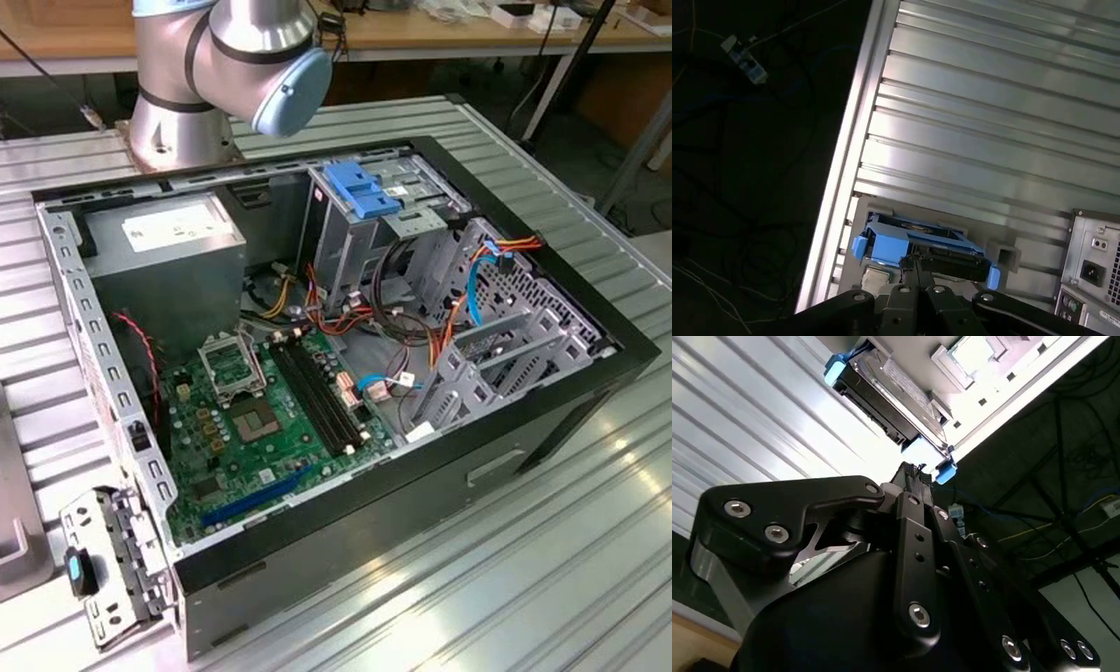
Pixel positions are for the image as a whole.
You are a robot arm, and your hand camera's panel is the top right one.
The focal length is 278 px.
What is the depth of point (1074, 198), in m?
0.38
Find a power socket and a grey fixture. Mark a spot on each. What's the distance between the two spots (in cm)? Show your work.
Power socket: pixel (1092, 269), depth ~ 33.5 cm
Grey fixture: pixel (1008, 255), depth ~ 34.4 cm
Difference across the image ~ 10.1 cm
Depth difference = 34.4 - 33.5 = 0.9 cm
Total distance = sqrt(difference across the image**2 + depth difference**2) = sqrt(10.1**2 + 0.9**2) = 10.1 cm
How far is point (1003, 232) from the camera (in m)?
0.37
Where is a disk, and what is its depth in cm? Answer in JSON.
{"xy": [957, 263], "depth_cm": 21.9}
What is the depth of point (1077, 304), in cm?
32.7
